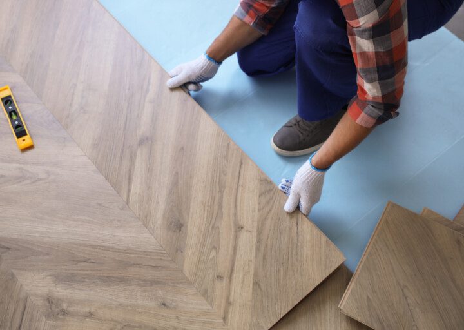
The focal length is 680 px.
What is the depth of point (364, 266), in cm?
174.8
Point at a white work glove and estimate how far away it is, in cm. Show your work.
Position in the image: (303, 188)
Edge pixels: (289, 212), (315, 153)
Apparent size = sqrt((315 - 289)^2 + (212 - 153)^2) = 64 px
Actual size ≈ 17.4 cm
Distance = focal length * actual size / apparent size = 680 * 17.4 / 64 = 184.9 cm
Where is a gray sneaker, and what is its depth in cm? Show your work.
Position in the image: (303, 135)
Edge pixels: (272, 148), (345, 111)
Apparent size = sqrt((345 - 272)^2 + (148 - 111)^2) = 82 px
Actual size ≈ 24.9 cm
Distance = focal length * actual size / apparent size = 680 * 24.9 / 82 = 206.5 cm
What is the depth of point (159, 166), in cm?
186.1
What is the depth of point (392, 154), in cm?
208.6
